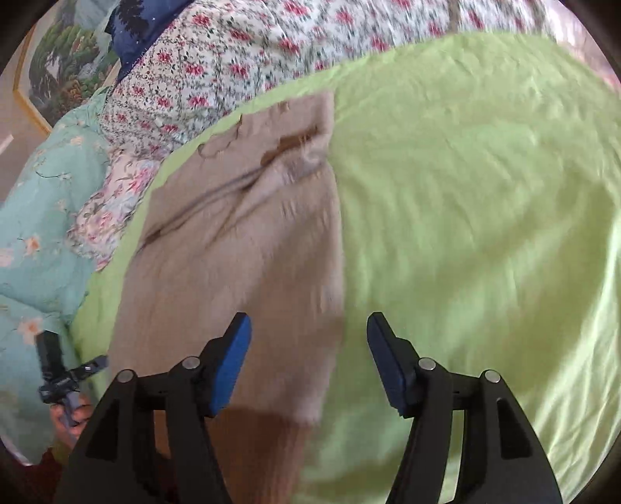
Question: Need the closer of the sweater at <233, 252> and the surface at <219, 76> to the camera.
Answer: sweater at <233, 252>

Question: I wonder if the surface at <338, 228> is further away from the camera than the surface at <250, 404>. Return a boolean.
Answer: true

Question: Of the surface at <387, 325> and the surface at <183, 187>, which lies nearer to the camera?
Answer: surface at <387, 325>

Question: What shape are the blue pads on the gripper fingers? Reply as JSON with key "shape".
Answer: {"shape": "flat, elongated strips"}

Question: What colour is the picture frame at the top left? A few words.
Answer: Gold or yellowish brown

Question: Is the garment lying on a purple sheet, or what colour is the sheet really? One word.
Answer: Green

